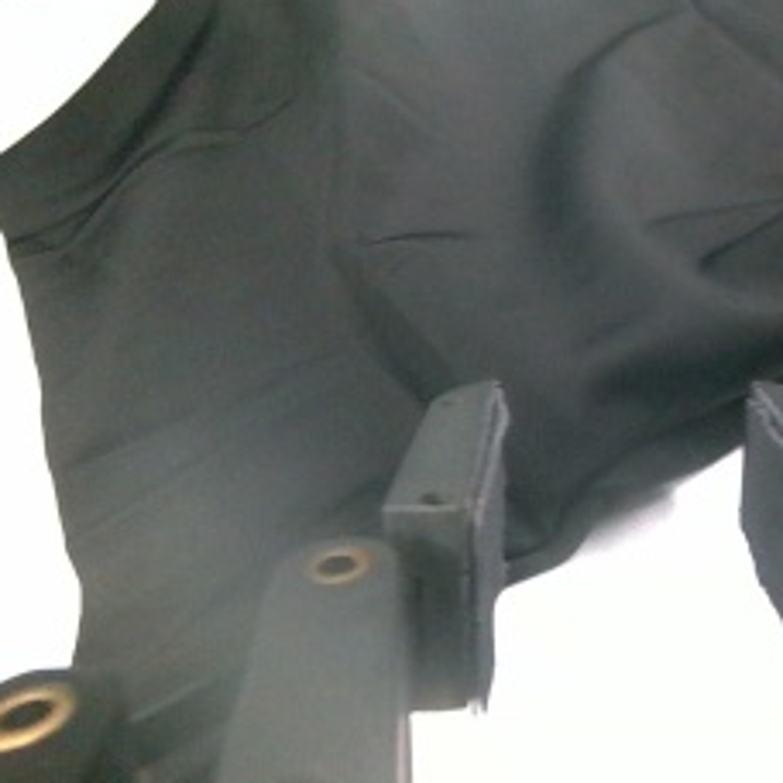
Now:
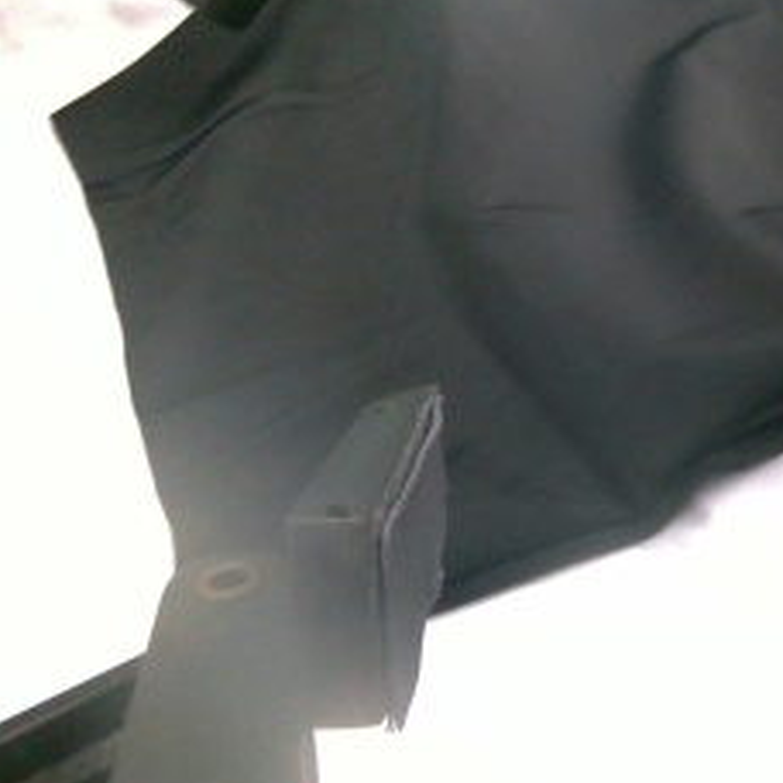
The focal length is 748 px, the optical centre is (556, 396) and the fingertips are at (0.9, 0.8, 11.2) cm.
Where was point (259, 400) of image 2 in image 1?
[172, 447]
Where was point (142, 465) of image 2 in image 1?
[55, 521]
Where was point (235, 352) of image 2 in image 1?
[149, 400]
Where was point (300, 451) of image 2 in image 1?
[212, 497]
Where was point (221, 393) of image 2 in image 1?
[135, 442]
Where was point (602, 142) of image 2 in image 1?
[512, 159]
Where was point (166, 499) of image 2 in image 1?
[76, 554]
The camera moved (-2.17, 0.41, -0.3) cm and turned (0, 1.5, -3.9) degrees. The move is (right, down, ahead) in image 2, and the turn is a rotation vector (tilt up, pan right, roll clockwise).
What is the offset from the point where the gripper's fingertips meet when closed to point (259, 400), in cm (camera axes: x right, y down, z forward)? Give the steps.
In image 1: (172, 447)
Lens distortion: small
With the camera's turn undone = (172, 447) rotated by (0, -1.5, 3.9) degrees = (144, 420)
Parallax in x = 144 - 259 = -115 px
Pixels from centre = 144 - 556 = -412 px
Depth = (focal length × move right - pixels from centre × move ahead) / parallax = (748 × (-2.17) - (-412) × (-0.3)) / (-115) = (-1623.16 - 123.6) / (-115) = -1746.76 / (-115) = 15.2 cm
Right of the camera = (x - centre x) × depth / focal length = (259 - 556) × 15.2 / 748 = -6.0 cm
Down from the camera = (y - centre y) × depth / focal length = (400 - 396) × 15.2 / 748 = 0.1 cm
From the fingertips = (right, down, depth) - fingertips = (-6.0, 0.1, 15.2) - (0.9, 0.8, 11.2) = (-6.9, -0.7, 4.0) cm
If I closed now, would that point be between the fingertips? no
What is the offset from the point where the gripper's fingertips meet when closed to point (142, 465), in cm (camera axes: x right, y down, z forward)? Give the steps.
In image 1: (55, 521)
Lens distortion: small
With the camera's turn undone = (55, 521) rotated by (0, -1.5, 3.9) degrees = (19, 488)
Parallax in x = 19 - 142 = -123 px
Pixels from centre = 19 - 556 = -537 px
Depth = (focal length × move right - pixels from centre × move ahead) / parallax = (748 × (-2.17) - (-537) × (-0.3)) / (-123) = (-1623.16 - 161.1) / (-123) = -1784.26 / (-123) = 14.5 cm
Right of the camera = (x - centre x) × depth / focal length = (142 - 556) × 14.5 / 748 = -8.0 cm
Down from the camera = (y - centre y) × depth / focal length = (465 - 396) × 14.5 / 748 = 1.3 cm
From the fingertips = (right, down, depth) - fingertips = (-8.0, 1.3, 14.5) - (0.9, 0.8, 11.2) = (-8.9, 0.5, 3.3) cm
If I closed now, would that point be between the fingertips? no
